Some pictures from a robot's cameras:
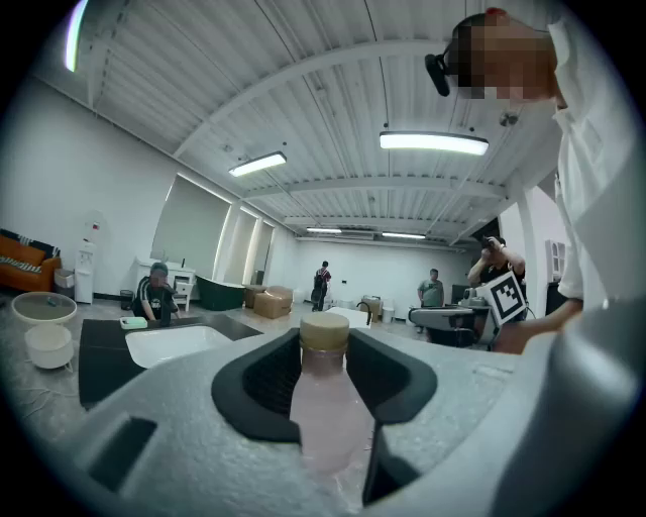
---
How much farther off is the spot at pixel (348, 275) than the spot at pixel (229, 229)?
1.90 metres
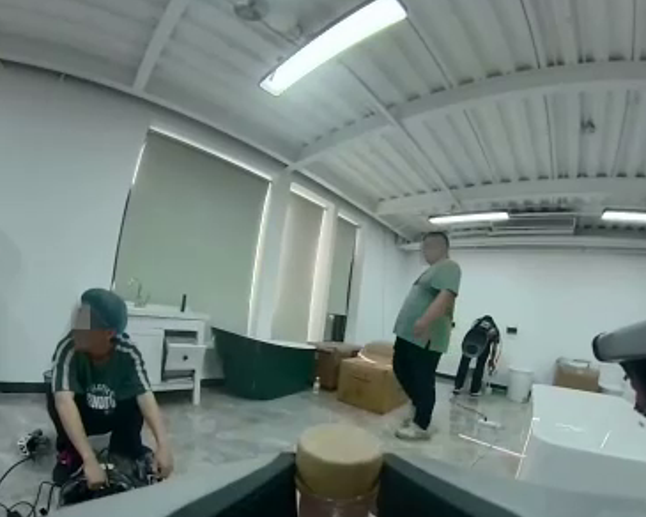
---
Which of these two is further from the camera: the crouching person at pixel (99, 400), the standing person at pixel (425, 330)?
the standing person
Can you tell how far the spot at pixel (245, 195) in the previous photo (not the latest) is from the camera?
3.55 metres
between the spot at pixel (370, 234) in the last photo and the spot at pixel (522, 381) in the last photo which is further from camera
the spot at pixel (370, 234) in the last photo
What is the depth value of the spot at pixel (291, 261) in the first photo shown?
6.08 metres
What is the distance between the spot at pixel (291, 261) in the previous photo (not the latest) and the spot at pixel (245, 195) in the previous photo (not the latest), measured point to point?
3.21 metres
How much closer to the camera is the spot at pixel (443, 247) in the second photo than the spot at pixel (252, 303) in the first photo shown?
1.50 metres
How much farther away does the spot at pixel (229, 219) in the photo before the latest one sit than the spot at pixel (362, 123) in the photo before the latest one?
2.11 metres
